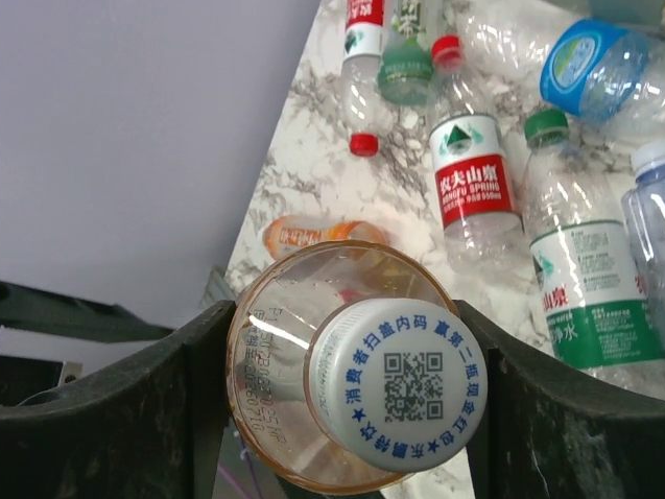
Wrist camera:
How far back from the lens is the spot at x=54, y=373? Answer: Approximately 25.5 cm
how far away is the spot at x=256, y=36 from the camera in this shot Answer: Approximately 71.1 cm
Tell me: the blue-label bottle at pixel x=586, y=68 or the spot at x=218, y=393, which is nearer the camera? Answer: The spot at x=218, y=393
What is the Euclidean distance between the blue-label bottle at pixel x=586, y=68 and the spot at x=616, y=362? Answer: Approximately 19.5 cm
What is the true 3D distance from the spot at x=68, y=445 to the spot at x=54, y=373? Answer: Approximately 22.5 cm
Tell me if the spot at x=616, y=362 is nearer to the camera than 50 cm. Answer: Yes
